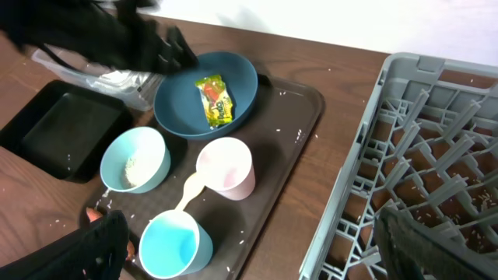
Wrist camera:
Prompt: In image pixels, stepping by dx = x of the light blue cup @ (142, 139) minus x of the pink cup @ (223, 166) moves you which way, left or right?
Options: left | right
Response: left

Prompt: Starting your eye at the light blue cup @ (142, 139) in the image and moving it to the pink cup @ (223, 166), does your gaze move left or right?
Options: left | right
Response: right

